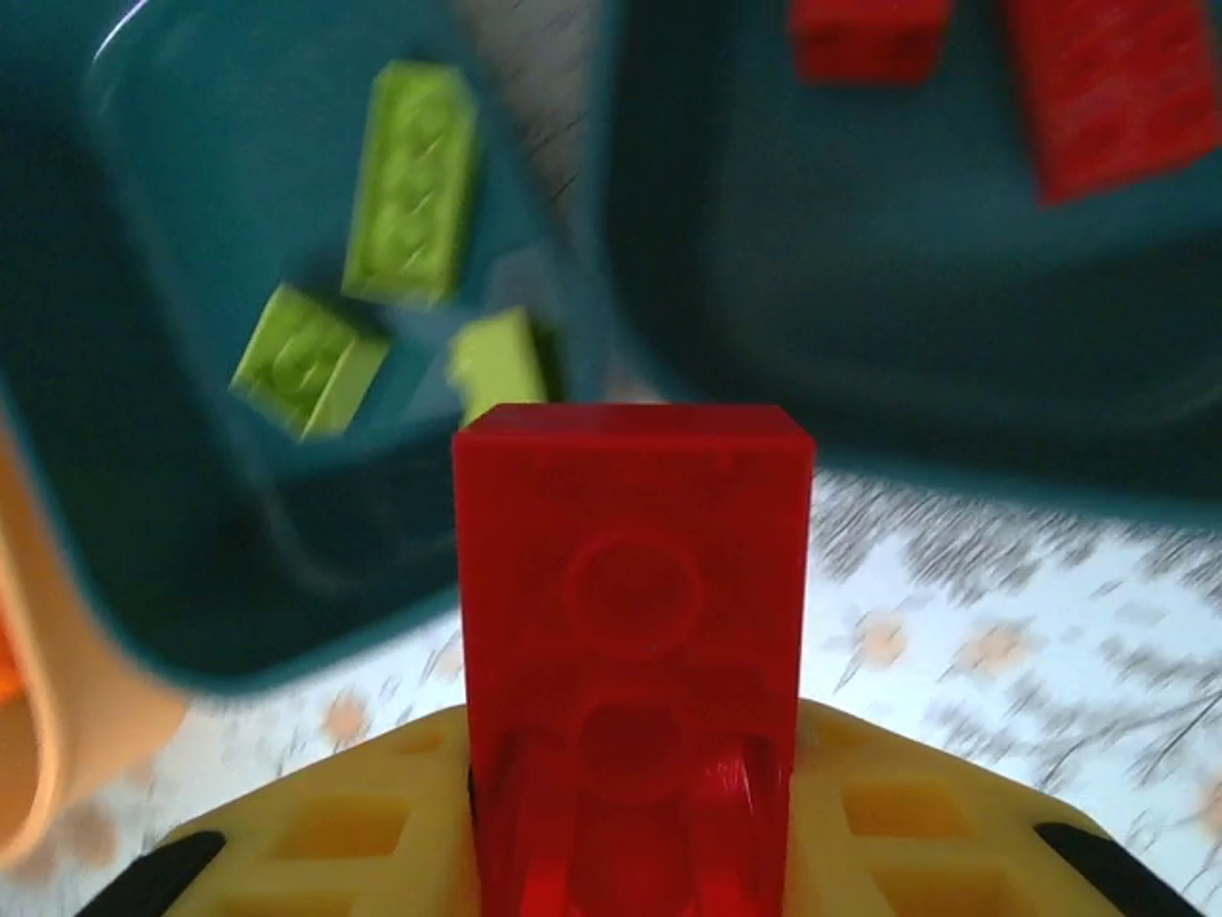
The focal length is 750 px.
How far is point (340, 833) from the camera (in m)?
0.067
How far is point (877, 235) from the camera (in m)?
0.193
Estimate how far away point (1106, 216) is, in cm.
17.7
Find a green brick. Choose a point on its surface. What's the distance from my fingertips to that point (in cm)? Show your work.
Where the fingertips would meet: pixel (626, 742), depth ≈ 9.3 cm
Green brick: pixel (308, 367), depth ≈ 22.4 cm
Forward = object depth − fingertip depth = 22.4 − 9.3 = 13.1 cm
Right of the fingertips ≈ -9.4 cm
Down from the fingertips ≈ -6.3 cm
Total distance = √(forward² + right² + down²) = √(13.1² + (-9.4)² + (-6.3)²) = 17.3 cm
